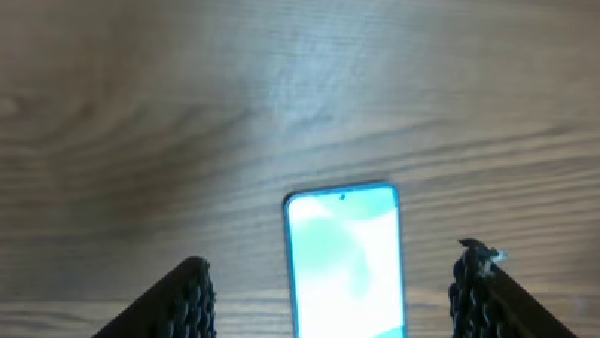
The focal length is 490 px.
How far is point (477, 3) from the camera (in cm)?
33.2
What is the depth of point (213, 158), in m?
0.304
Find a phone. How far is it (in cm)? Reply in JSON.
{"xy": [344, 258], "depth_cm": 31.8}
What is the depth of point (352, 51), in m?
0.316
